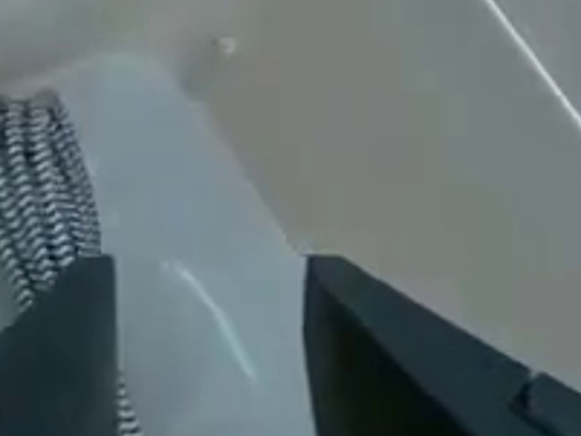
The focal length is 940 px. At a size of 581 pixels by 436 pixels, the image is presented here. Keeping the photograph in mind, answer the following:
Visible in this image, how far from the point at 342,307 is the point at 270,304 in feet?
0.400

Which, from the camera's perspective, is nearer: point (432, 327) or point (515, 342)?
point (432, 327)

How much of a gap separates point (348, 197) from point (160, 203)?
4.2 cm

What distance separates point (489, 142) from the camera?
188 mm

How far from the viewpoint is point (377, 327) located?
0.303ft

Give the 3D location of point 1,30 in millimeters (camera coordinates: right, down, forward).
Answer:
(-58, -37, 180)

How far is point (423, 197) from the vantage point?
201mm

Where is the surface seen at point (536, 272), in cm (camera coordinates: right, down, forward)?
(4.6, 1.0, 19.0)

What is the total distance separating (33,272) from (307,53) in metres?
0.076

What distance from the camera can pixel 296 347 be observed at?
0.717 feet

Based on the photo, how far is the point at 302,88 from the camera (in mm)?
212

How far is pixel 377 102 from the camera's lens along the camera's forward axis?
201 mm

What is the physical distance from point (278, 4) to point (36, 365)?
0.143 metres

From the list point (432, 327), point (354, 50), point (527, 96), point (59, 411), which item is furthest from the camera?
point (354, 50)

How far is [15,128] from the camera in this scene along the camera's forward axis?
191mm

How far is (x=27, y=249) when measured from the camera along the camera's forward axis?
18.3 cm

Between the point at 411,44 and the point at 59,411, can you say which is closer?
the point at 59,411

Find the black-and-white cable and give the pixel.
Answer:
(47, 223)
